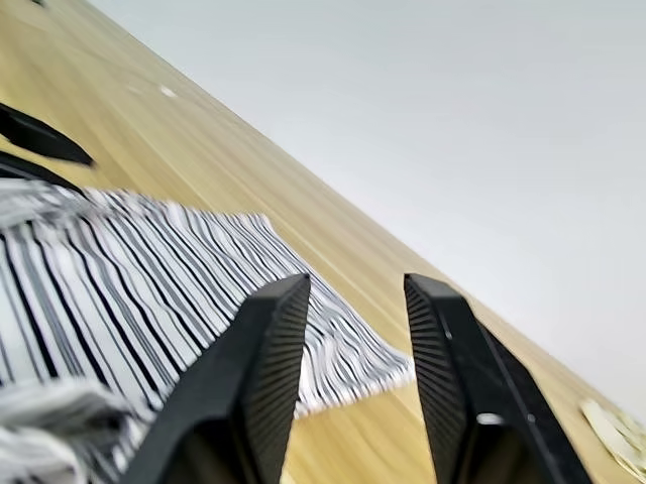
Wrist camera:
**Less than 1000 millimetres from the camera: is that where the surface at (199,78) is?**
yes

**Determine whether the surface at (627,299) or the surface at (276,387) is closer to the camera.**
the surface at (276,387)

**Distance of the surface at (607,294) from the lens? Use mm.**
approx. 537 millimetres

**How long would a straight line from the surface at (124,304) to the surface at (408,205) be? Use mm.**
approx. 569 millimetres

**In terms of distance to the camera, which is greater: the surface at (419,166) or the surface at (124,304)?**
the surface at (419,166)

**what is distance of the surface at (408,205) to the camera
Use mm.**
approx. 656 millimetres

